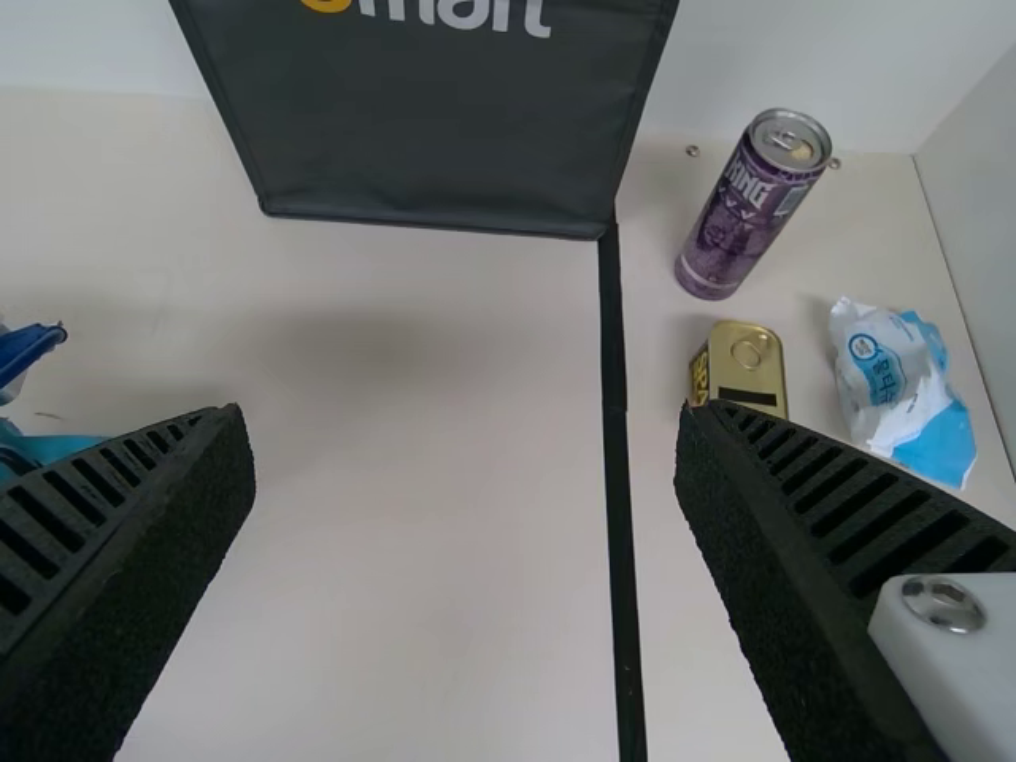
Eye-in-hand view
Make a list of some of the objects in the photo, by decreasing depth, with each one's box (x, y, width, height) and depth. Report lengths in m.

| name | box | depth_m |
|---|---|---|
| gold tin can | [689, 321, 98, 98] | 0.448 |
| black fabric bin | [170, 0, 508, 240] | 0.432 |
| blue white plastic packet | [829, 297, 147, 192] | 0.424 |
| purple drink can | [675, 110, 157, 190] | 0.393 |

